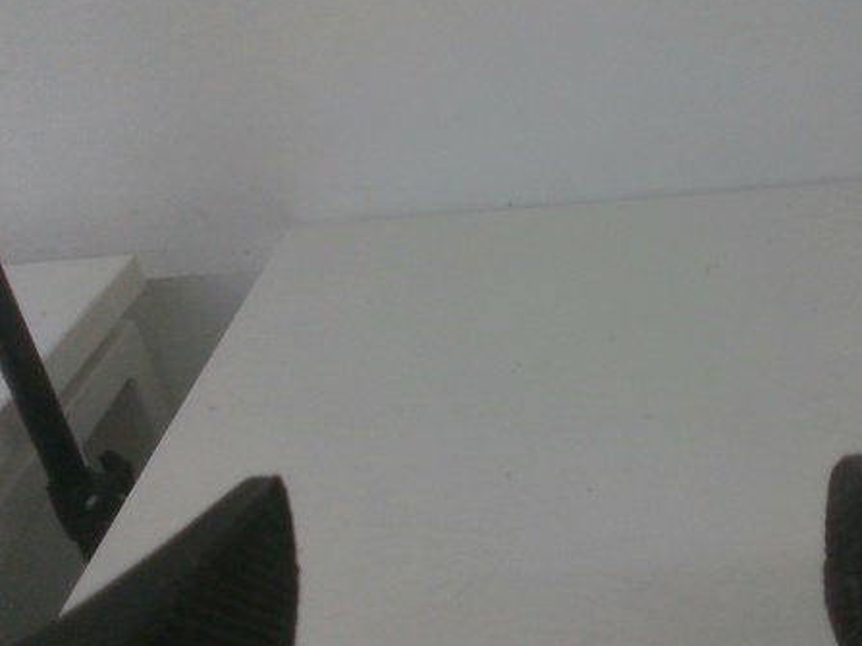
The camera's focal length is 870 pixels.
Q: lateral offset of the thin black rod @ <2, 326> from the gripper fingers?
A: left 0.259 meters
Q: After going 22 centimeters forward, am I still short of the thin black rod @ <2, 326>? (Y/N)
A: Y
